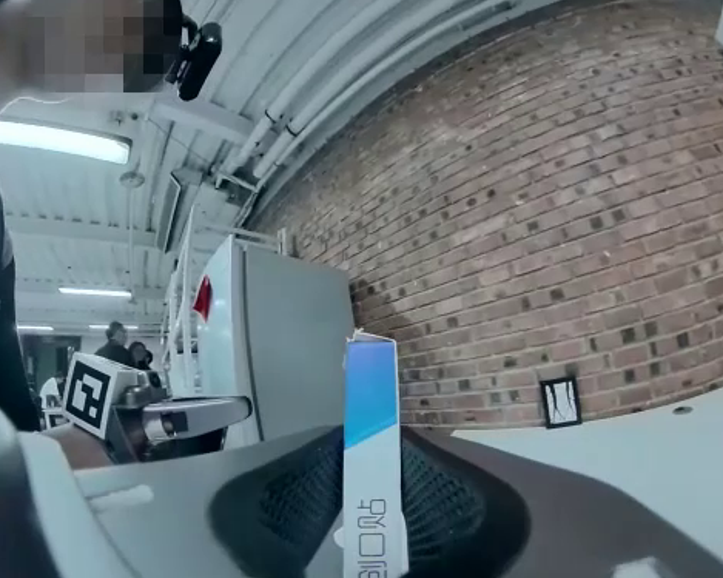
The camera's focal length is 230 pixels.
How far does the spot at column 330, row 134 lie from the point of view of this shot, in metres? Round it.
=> ~1.5 m
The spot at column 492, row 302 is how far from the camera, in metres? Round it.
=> ~0.7 m
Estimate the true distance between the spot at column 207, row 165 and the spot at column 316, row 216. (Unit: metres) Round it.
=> ~1.4 m
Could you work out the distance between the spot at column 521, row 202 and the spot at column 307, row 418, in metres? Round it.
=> ~1.1 m
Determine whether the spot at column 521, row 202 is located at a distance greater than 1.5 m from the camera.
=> nope
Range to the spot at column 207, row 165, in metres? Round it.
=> ~1.8 m
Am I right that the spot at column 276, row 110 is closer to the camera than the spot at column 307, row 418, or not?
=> nope
